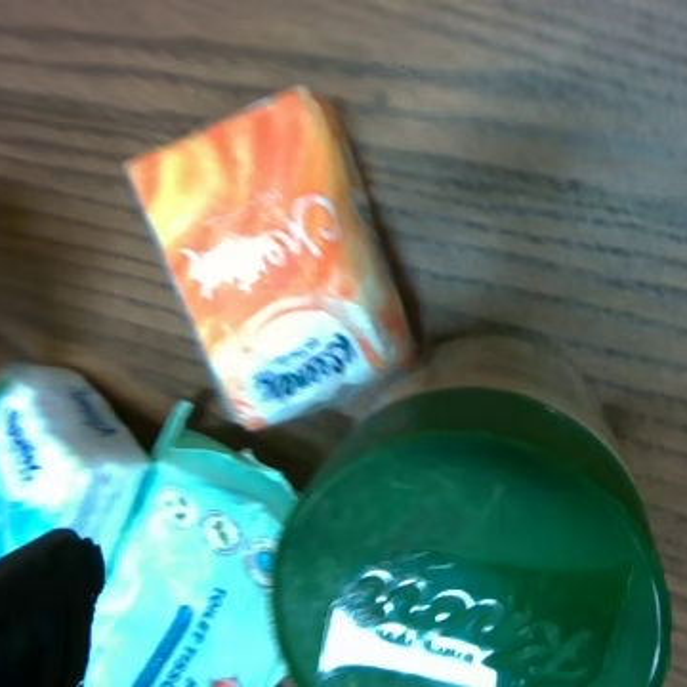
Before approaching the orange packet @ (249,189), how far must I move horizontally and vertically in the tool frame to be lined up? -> 1.6 in to the left, 1.7 in up.
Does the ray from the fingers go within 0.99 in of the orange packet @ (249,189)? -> Nope.
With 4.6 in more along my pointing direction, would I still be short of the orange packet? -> Nope.
